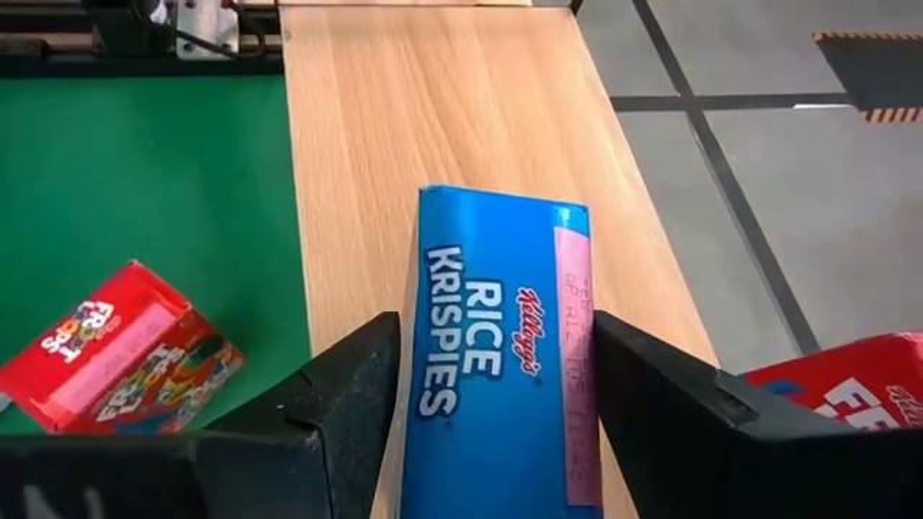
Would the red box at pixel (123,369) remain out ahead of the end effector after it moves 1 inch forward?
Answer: Yes
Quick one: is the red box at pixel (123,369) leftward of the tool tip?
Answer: Yes
